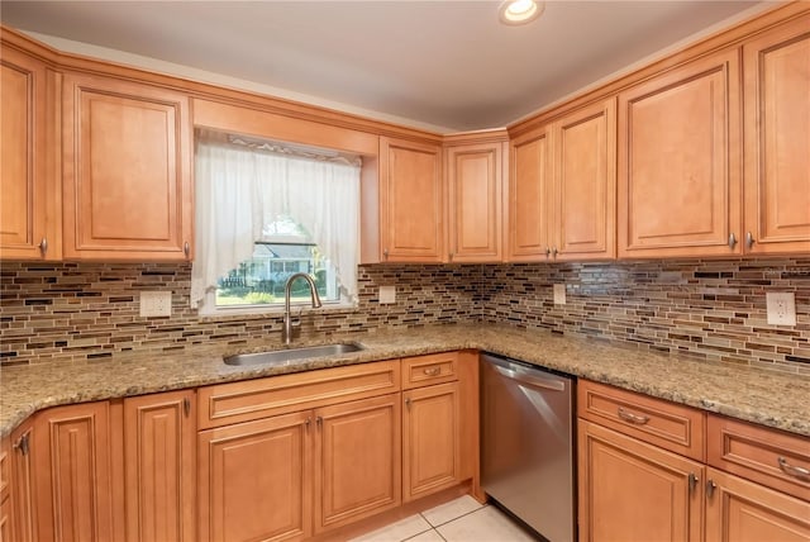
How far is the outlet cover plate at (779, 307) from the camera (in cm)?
146.0
